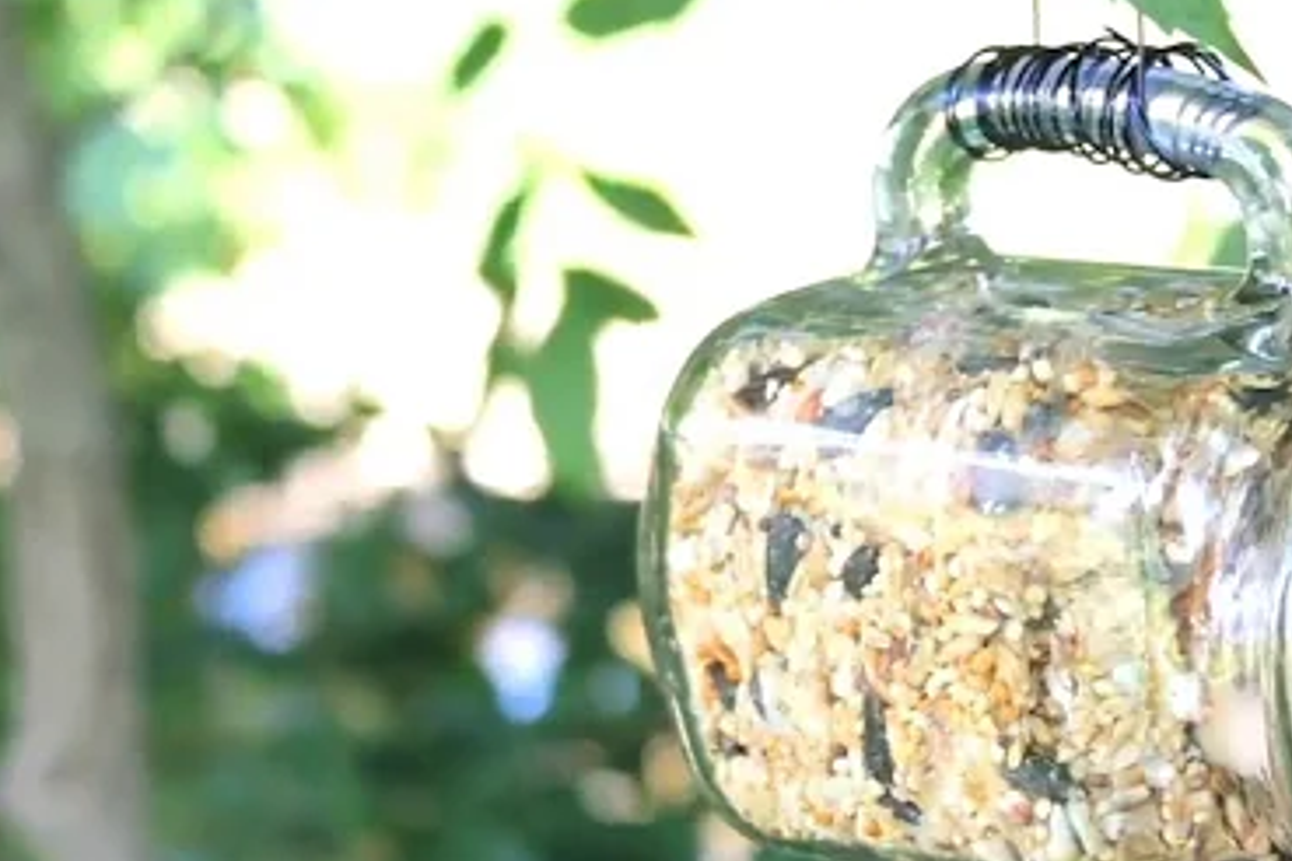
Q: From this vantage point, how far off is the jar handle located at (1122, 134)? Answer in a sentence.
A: The camera depth at the jar handle located at (1122, 134) is 52 centimetres.
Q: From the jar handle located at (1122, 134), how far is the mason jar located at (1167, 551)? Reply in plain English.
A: Straight-line distance, the jar handle located at (1122, 134) to the mason jar located at (1167, 551): 5 centimetres.
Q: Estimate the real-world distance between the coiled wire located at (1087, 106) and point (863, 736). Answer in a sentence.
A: The segment joining the coiled wire located at (1087, 106) and point (863, 736) has a length of 8 centimetres.
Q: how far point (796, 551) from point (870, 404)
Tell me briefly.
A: From point (796, 551) to point (870, 404) it is 2 centimetres.
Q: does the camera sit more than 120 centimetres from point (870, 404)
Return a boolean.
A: false
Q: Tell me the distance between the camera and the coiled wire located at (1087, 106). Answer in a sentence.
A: From where the picture was taken, the coiled wire located at (1087, 106) is about 52 centimetres away.
